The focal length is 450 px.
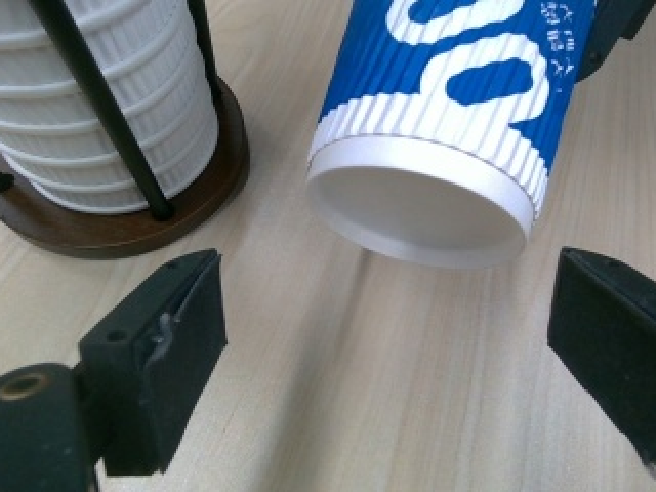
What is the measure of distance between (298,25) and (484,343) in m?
0.20

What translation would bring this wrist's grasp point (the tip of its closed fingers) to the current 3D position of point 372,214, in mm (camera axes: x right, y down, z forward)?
(-3, -16, 1)

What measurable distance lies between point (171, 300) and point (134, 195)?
105 millimetres

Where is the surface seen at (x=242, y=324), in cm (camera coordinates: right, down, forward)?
(-3.2, 3.0, 16.9)

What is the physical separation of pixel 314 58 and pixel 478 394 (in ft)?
0.61

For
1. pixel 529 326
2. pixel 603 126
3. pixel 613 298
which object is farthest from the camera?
pixel 603 126

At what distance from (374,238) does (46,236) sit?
12.7 cm

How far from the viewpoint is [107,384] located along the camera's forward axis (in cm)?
6.5

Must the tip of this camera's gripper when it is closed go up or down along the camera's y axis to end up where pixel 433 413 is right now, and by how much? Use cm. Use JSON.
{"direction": "down", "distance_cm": 5.3}

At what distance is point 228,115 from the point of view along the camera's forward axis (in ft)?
0.66

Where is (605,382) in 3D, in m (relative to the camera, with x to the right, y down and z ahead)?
(0.051, 0.025, 0.079)

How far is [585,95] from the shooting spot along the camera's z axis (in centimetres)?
24.2

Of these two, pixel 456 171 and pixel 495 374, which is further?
pixel 495 374

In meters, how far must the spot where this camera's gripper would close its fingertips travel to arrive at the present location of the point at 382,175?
0.03

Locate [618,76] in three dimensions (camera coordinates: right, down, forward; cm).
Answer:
(17.0, -9.9, 25.2)

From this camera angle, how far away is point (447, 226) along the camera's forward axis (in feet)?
0.35

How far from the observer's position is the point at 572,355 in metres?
0.09

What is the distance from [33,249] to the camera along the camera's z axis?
0.18 metres

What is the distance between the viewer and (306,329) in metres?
0.17

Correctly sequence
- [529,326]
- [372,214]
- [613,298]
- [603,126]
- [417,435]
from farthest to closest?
[603,126]
[529,326]
[417,435]
[372,214]
[613,298]

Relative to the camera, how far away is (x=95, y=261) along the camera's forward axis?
177 mm

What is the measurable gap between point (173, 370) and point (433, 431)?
0.11m

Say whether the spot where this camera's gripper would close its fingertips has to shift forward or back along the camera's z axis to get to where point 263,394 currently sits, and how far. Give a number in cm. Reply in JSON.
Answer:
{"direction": "forward", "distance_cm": 4.5}

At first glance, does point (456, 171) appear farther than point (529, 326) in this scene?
No

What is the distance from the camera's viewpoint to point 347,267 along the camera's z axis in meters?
0.18

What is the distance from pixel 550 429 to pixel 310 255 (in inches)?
4.39
